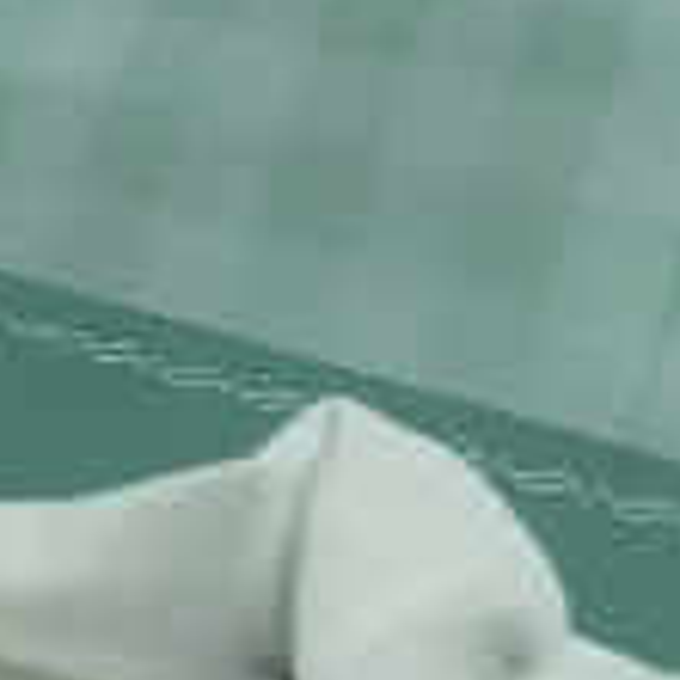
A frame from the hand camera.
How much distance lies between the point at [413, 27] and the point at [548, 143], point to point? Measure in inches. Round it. 3
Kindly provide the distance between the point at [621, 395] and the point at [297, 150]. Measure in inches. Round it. 6
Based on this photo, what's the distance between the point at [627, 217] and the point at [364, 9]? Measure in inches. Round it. 5
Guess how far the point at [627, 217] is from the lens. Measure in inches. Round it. 20
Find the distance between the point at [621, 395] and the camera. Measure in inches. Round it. 19
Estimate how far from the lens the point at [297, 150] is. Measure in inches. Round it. 22
